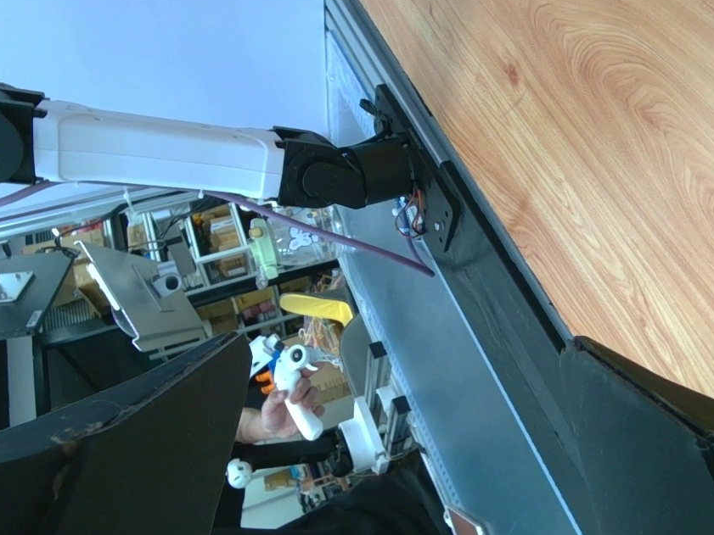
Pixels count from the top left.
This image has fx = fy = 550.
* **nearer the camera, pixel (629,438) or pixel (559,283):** Pixel (629,438)
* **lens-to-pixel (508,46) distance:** 367 mm
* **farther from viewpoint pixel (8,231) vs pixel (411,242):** Pixel (8,231)
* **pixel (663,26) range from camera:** 242 mm
